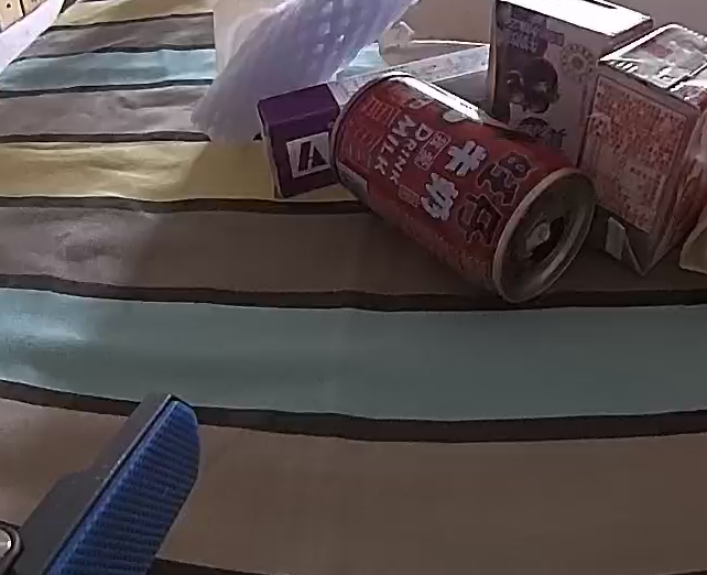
Give me the depth of the spot at (687, 447). Give it in cm.
Answer: 17.2 centimeters
Give me the depth of the spot at (638, 169). Give it in cm.
Answer: 20.1 centimeters
Give me the depth of the spot at (77, 521). Give it in cm.
Answer: 8.4 centimeters
Give me the depth of the spot at (270, 108). Give it in cm.
Answer: 26.3 centimeters
Give me the depth of the spot at (263, 226). Give it in cm.
Answer: 26.5 centimeters
